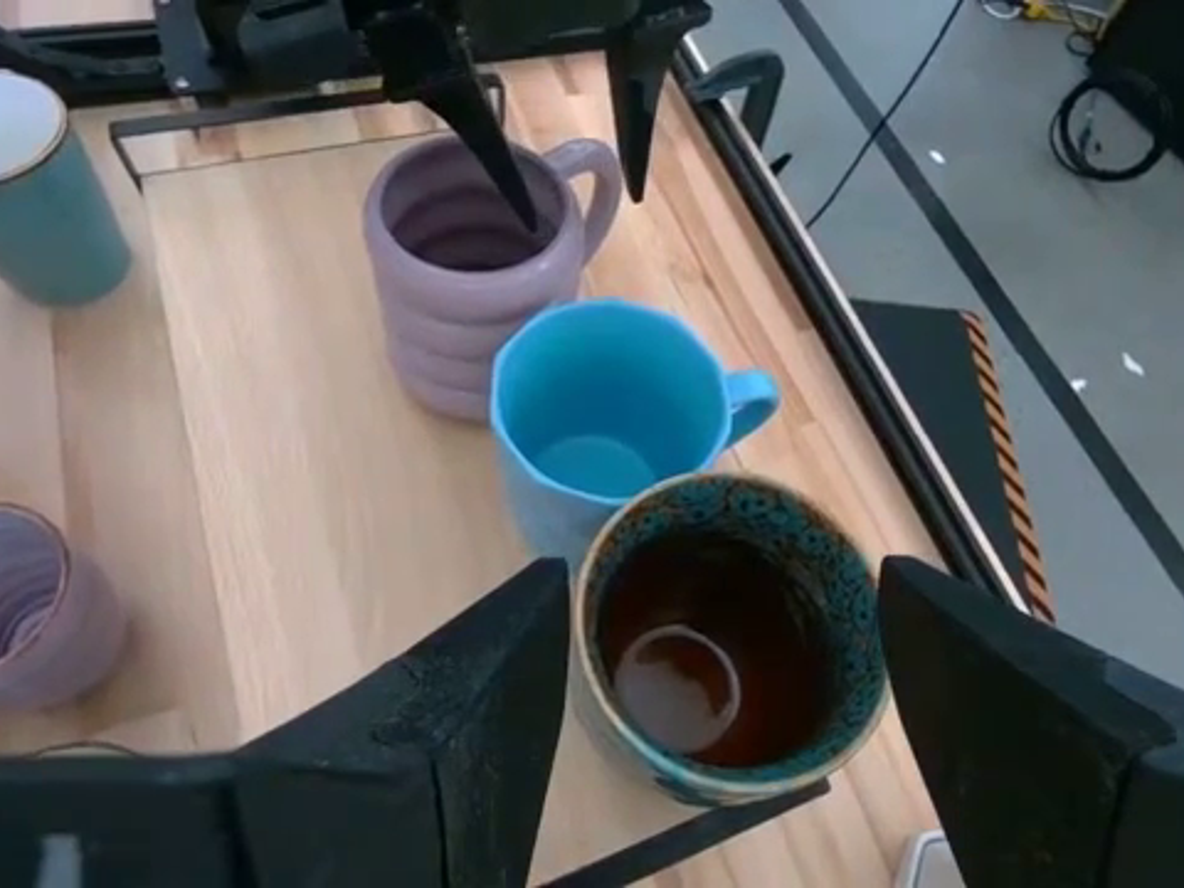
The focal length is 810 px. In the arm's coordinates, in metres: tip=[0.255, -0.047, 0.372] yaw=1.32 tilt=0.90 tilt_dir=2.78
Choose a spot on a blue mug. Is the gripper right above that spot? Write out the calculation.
Blue mug: pixel (622, 408)
Spot straight below the gripper: (626, 764)
Offset right in the picture ≈ 0.001 m
Offset up in the picture ≈ 0.159 m
Picture right, in the arm's axes = (cos(yaw), sin(yaw)) = (cos(1.32), sin(1.32)) = (0.248, 0.969)
Picture up, in the arm's axes = (-sin(yaw), cos(yaw)) = (-0.969, 0.248)
Move = offset right × picture right + offset up × picture up = 0.001 × (0.248, 0.969) + 0.159 × (-0.969, 0.248) = (-0.154, 0.040) m
Goal = tip + move = (0.255, -0.047) + (-0.154, 0.040) = (0.101, -0.007) m
Distance to move = √((-0.154)² + 0.040²) = 0.159 m
Lined up (within 0.02 m)? 0.159 ≥ 0.02, so no
